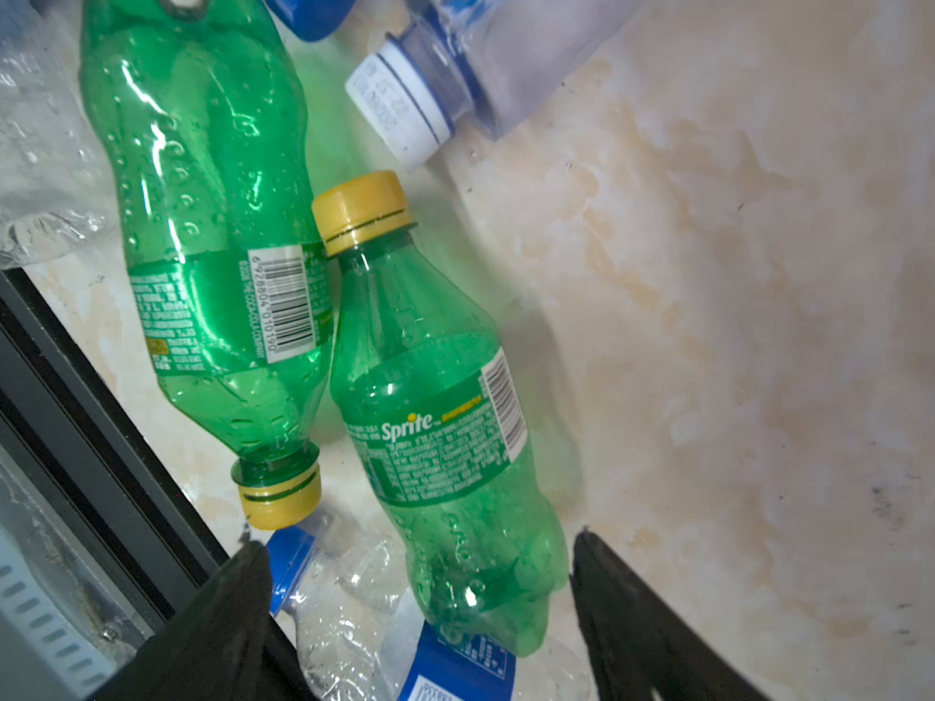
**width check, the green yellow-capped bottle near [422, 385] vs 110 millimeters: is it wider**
No

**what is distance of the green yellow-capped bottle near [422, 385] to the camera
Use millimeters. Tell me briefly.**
114 millimeters from the camera.

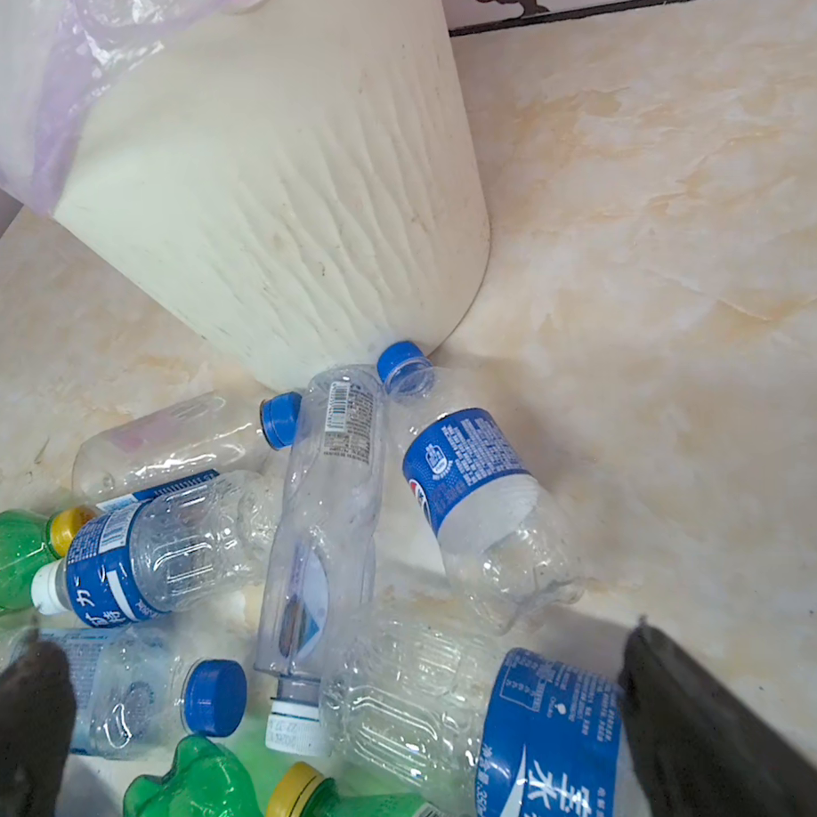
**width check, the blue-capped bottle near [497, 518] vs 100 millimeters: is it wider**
No

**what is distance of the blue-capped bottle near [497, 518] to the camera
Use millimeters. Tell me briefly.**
267 millimeters from the camera.

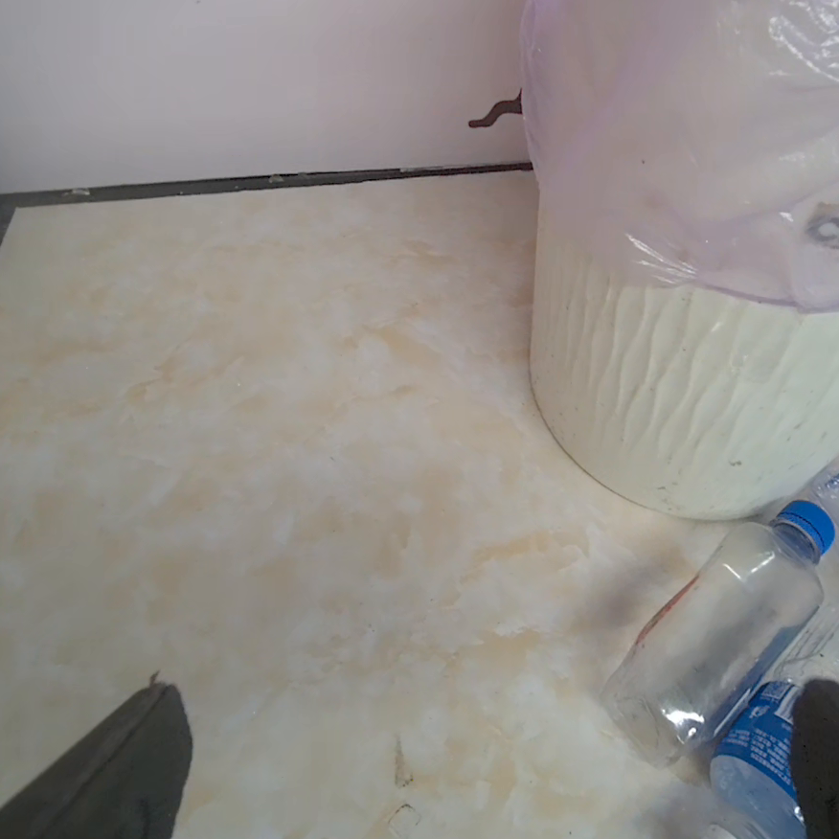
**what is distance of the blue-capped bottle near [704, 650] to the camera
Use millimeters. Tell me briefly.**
311 millimeters from the camera.

